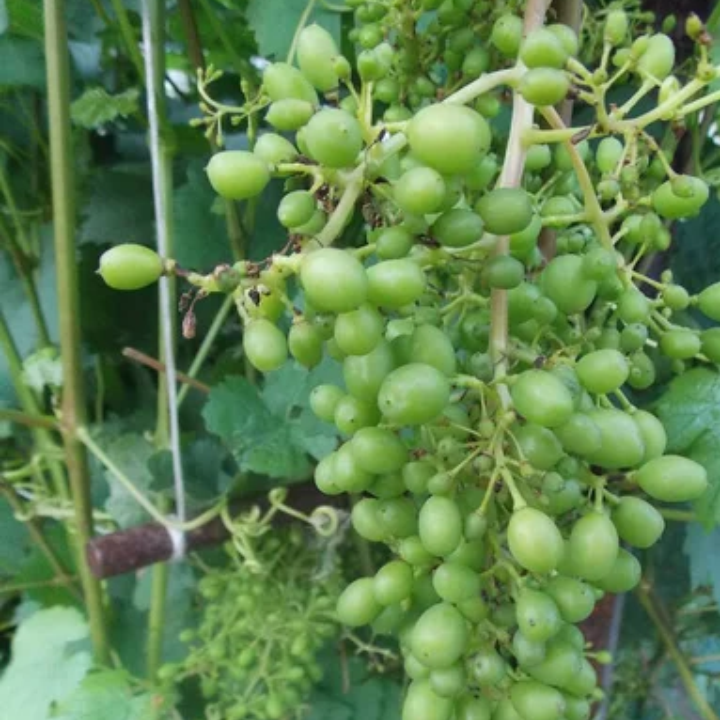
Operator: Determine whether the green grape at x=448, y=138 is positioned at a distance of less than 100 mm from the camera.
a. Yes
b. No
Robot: b. No
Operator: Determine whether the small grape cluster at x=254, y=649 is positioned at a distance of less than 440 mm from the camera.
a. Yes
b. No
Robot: a. Yes
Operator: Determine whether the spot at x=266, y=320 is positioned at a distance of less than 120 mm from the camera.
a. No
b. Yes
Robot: a. No
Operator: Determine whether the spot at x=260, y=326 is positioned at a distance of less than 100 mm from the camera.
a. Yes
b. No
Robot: b. No
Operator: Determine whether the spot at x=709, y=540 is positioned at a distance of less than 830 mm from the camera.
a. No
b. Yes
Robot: b. Yes
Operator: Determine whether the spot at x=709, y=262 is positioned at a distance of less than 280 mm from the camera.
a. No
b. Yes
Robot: a. No
